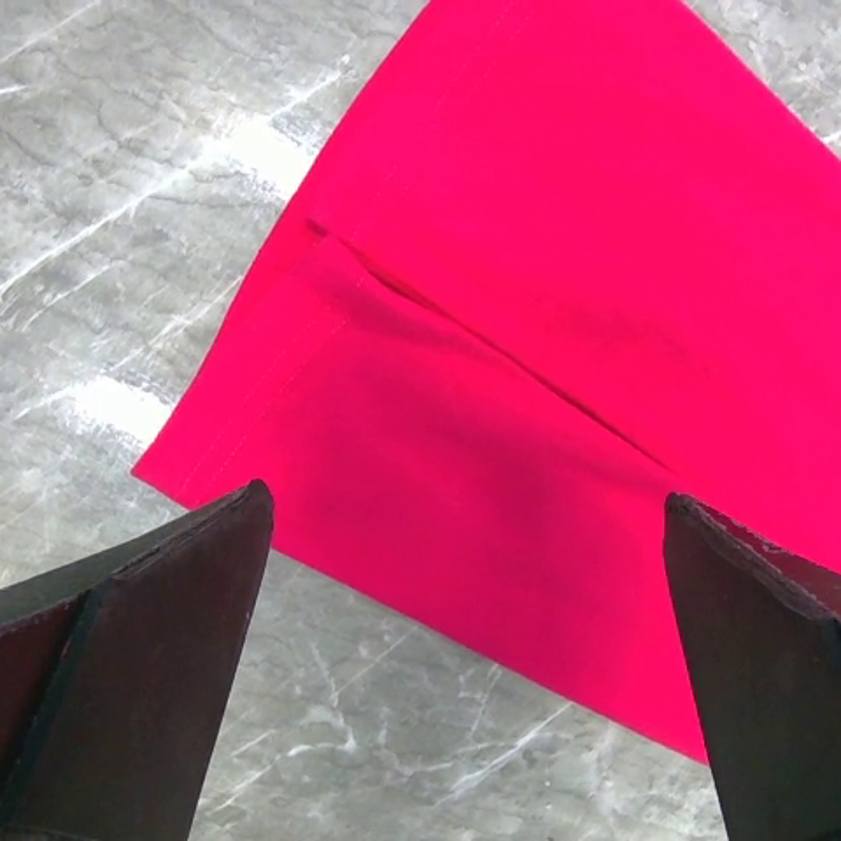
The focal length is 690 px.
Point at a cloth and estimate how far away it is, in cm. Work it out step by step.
Pixel: (570, 281)
Endpoints: (526, 674), (828, 150)
Span in the image = sqrt((828 - 526)^2 + (674 - 150)^2) = 605 px
Real span: about 22.4 cm
Depth = focal length * real span / span in the image = 690 * 22.4 / 605 = 25.5 cm
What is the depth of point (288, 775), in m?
0.25
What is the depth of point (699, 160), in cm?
24.0
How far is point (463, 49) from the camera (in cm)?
22.1
